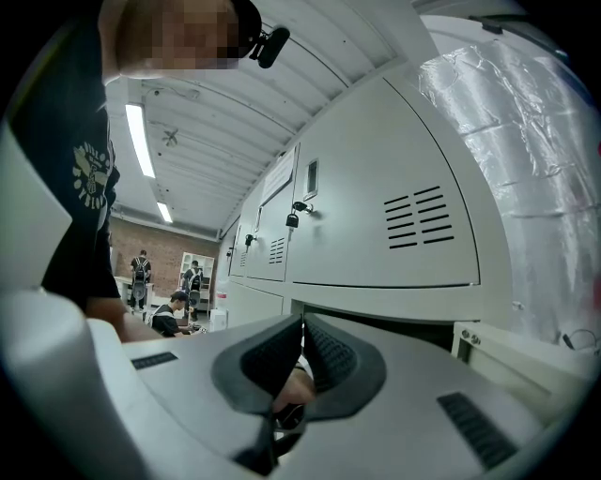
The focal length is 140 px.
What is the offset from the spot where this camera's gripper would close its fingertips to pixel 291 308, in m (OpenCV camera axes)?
(-0.013, 0.071, 0.144)

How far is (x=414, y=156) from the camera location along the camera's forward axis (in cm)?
13.0

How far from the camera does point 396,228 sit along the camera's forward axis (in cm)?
13.9

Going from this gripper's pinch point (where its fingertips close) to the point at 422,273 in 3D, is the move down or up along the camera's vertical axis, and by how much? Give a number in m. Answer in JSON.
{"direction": "up", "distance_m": 0.024}

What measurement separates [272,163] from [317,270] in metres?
1.895

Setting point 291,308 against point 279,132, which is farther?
point 279,132

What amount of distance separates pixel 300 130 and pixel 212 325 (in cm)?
266.2

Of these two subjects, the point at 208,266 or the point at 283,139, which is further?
the point at 208,266

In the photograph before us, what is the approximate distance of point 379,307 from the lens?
0.134 metres

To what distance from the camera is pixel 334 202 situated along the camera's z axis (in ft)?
0.735

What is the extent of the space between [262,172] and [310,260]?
2.088 metres

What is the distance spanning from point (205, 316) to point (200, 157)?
3875mm

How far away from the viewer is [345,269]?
181 mm

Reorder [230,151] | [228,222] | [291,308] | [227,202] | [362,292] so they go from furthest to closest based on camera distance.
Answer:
[228,222], [227,202], [230,151], [291,308], [362,292]

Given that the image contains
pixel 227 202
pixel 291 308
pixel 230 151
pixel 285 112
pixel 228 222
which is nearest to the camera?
pixel 291 308

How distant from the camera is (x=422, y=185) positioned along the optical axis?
0.122 metres

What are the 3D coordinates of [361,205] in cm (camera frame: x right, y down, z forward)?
(8.1, -5.0, 18.3)

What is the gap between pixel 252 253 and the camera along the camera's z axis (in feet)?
1.588

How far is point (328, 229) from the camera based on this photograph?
0.223m

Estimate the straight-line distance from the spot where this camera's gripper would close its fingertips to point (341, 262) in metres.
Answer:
0.105

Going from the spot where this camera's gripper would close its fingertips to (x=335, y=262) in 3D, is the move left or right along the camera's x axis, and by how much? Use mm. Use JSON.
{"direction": "right", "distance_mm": 54}

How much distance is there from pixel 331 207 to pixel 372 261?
0.113 m

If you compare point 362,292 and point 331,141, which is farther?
point 331,141

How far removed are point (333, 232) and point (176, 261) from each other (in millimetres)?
4892

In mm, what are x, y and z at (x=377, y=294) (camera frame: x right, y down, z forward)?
(83, 57, 139)

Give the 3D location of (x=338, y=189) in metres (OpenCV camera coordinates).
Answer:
(0.060, -0.088, 0.223)

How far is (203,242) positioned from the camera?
151.28 inches
